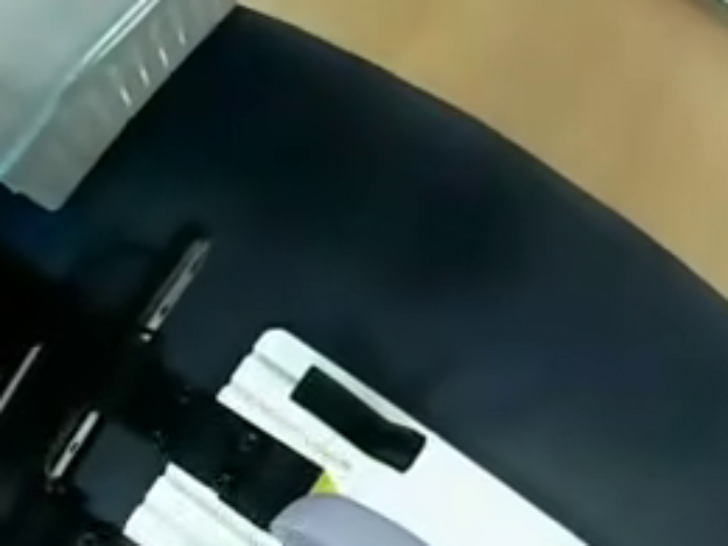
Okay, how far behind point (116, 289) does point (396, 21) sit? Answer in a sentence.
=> From the camera, point (396, 21) is more distant than point (116, 289) by 104 cm.
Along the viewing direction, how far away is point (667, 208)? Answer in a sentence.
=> The camera's distance to point (667, 208) comes out to 122 cm.
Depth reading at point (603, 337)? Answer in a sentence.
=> Measured from the camera, point (603, 337) is 33 cm away.
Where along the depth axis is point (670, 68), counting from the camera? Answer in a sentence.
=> Point (670, 68) lies at roughly 138 cm from the camera.
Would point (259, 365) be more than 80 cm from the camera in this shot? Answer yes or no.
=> no
